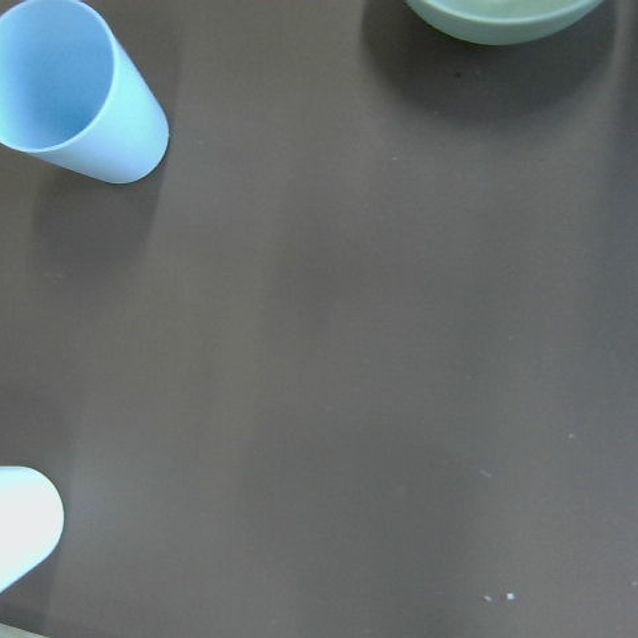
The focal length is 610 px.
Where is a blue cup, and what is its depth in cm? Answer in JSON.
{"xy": [65, 92], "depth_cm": 34.1}
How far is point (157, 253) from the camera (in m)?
0.356
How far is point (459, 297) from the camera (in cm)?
32.4
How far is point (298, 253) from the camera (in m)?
0.341
